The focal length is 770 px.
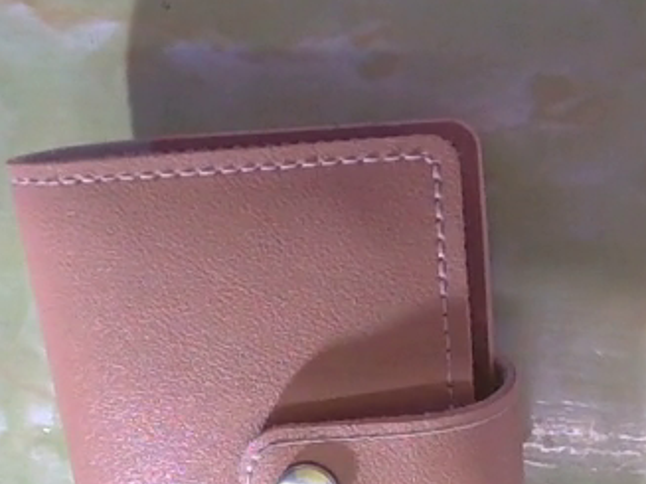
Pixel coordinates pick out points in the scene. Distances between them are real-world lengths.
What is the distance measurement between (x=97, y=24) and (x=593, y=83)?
0.09 m

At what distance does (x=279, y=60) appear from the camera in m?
0.13

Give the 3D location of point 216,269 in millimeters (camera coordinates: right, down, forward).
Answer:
(-16, 4, 119)

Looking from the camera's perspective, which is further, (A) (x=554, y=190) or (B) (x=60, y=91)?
(B) (x=60, y=91)

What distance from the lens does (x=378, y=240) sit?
11.5 centimetres

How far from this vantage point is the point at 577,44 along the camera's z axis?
0.12 metres

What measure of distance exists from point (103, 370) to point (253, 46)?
5.8 centimetres

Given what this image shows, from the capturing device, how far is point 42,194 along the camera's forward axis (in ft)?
0.40

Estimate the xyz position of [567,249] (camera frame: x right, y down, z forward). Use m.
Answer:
(0.041, 0.001, 0.125)

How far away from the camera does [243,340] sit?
121 mm

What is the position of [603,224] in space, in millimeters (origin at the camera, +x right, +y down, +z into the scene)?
(46, -3, 122)

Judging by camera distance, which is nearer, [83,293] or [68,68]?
[83,293]

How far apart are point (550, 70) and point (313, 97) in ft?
0.13

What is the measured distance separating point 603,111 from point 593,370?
45 millimetres

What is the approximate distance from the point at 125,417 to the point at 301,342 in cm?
3.2

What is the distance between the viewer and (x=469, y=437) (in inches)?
4.56

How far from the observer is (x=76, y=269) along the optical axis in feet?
0.41

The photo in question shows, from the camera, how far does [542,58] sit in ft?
0.39

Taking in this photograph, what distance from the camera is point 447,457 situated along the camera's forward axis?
0.382ft

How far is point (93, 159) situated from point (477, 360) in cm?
6.6
